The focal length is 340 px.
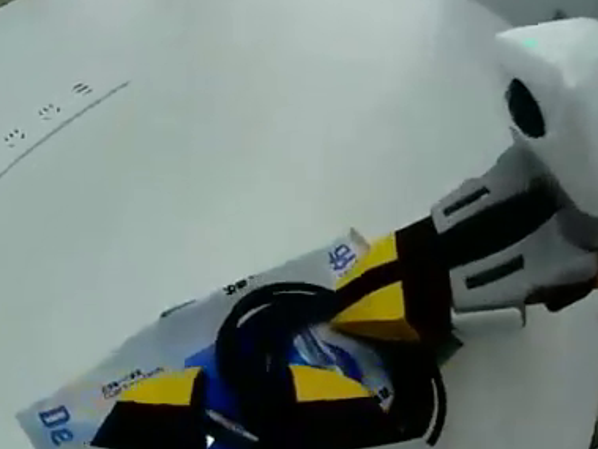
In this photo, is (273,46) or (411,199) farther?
(273,46)

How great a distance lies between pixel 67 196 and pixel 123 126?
0.260ft

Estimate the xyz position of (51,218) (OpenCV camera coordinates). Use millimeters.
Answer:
(-165, -4, 180)

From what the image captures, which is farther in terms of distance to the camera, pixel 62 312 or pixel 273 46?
pixel 273 46

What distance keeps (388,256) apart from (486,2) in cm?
216.5

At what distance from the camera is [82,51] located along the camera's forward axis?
298 millimetres

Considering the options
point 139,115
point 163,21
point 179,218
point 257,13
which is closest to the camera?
point 179,218

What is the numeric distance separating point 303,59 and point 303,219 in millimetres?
227

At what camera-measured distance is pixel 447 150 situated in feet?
1.01

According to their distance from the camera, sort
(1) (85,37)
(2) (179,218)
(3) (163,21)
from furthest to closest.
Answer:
(3) (163,21) > (1) (85,37) > (2) (179,218)

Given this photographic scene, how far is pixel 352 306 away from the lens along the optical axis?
6.37 inches

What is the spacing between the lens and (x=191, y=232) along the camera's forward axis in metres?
0.20

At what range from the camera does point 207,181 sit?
0.734 feet

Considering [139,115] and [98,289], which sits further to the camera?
[139,115]

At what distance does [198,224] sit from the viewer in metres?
0.20

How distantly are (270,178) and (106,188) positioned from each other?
0.386ft

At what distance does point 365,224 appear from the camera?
0.23m

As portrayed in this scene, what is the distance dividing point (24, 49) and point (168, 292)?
42.2cm

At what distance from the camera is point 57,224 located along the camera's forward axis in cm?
17.8

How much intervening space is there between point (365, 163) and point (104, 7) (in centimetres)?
47.9

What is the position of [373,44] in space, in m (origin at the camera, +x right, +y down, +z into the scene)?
(0.116, -0.256, 0.424)

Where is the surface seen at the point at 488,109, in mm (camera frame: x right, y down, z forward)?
(275, -159, 399)

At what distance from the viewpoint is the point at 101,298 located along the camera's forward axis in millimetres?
162
